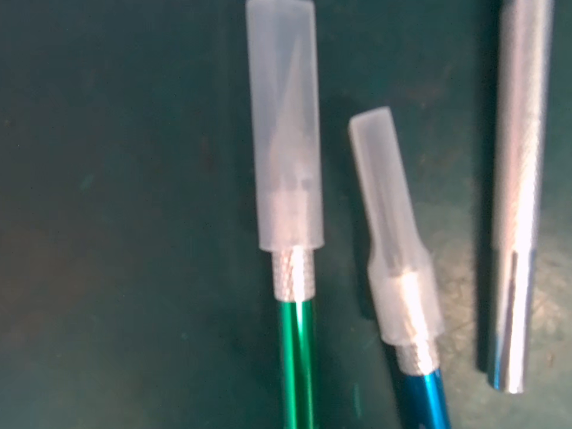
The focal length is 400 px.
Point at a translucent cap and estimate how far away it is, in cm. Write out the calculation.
Position in the image: (278, 14)
Endpoints: (253, 121), (318, 117)
Size in pixels = sqrt((318 - 253)^2 + (121 - 117)^2) = 65 px
Actual size: about 1.2 cm
Depth = focal length * actual size / size in pixels = 400 * 1.2 / 65 = 7.4 cm
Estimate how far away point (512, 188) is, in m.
0.075
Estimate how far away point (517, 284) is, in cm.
7.8
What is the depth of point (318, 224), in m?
0.077
